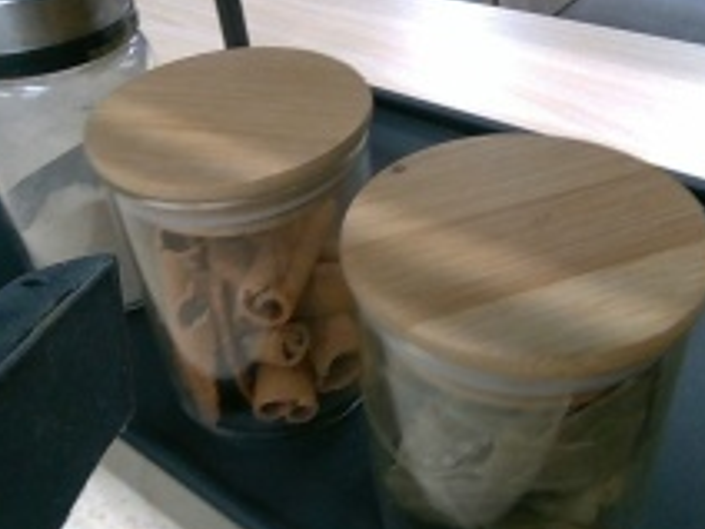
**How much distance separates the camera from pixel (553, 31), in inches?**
20.6

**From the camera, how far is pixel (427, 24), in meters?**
0.548

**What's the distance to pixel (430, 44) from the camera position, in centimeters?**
52.1

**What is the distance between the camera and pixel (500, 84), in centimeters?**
46.7

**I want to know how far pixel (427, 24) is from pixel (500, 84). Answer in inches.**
4.4

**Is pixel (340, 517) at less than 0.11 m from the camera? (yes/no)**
No

